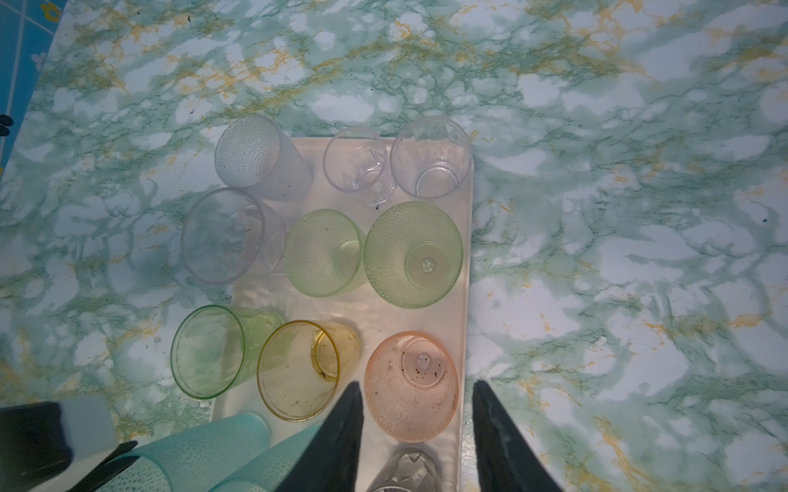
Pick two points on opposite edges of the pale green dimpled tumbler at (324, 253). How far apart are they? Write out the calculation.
True size ≈ 7.3 cm
Opposite edges: (323, 208), (325, 296)
Size in the image = sqrt((325 - 323)^2 + (296 - 208)^2) = 88 px
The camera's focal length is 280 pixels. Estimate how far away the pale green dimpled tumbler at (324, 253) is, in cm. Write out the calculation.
Depth = focal length * true size / size in the image = 280 * 7.3 / 88 = 23.2 cm
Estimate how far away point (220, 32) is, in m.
0.418
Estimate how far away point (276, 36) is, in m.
0.400
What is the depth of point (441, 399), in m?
0.252
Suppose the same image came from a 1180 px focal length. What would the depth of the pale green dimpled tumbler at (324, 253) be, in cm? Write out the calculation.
Depth = focal length * true size / size in the image = 1180 * 7.3 / 88 = 97.9 cm
